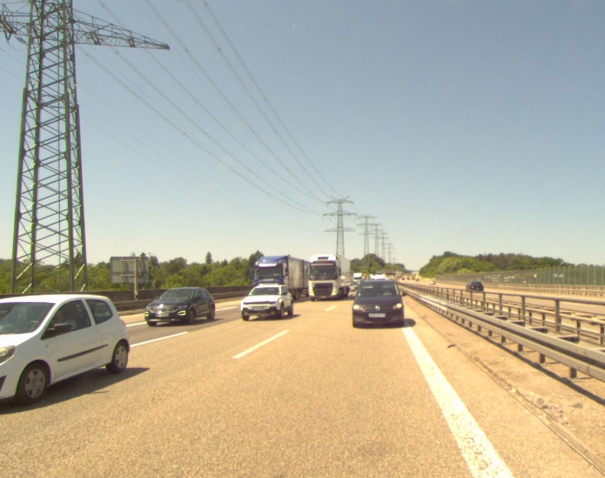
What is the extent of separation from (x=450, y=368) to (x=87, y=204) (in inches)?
2787

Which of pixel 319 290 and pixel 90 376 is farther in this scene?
pixel 319 290

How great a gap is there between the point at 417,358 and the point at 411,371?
1434 millimetres

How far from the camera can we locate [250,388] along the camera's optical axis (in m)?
8.14

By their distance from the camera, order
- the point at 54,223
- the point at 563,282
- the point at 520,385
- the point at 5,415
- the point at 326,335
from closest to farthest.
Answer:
1. the point at 520,385
2. the point at 5,415
3. the point at 326,335
4. the point at 563,282
5. the point at 54,223

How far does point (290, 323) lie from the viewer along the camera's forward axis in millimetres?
20604

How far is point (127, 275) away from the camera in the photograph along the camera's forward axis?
35.7 meters

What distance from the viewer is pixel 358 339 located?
14.3m

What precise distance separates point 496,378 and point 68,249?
72463 millimetres

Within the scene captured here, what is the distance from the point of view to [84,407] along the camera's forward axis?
755 cm

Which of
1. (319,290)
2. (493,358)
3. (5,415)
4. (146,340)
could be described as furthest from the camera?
(319,290)

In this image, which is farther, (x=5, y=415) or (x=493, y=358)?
(x=493, y=358)

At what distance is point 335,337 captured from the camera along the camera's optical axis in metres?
14.8

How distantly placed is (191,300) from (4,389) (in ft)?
48.9

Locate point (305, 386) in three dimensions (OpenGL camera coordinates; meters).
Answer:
(0.09, -2.38, -7.99)

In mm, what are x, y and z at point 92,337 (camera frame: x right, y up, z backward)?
(-3369, -1656, -8844)

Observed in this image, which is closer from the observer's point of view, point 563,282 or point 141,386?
point 141,386

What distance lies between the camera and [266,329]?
18.4m

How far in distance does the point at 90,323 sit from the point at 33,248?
226ft

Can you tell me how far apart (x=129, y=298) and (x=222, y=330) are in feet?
57.3

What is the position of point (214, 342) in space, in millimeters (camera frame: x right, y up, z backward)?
(-2445, -3060, -15046)

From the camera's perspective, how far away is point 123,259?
118 ft

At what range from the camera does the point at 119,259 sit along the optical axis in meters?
36.0
